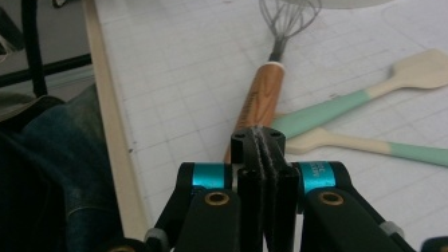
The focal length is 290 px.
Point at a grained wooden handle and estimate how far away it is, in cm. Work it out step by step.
Pixel: (258, 110)
Endpoints: (249, 93), (275, 103)
Size in the image = sqrt((275 - 249)^2 + (103 - 93)^2) = 28 px
True size ≈ 1.8 cm
Depth = focal length * true size / size in the image = 290 * 1.8 / 28 = 18.6 cm
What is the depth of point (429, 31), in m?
0.28
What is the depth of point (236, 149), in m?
0.10
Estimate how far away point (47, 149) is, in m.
0.31
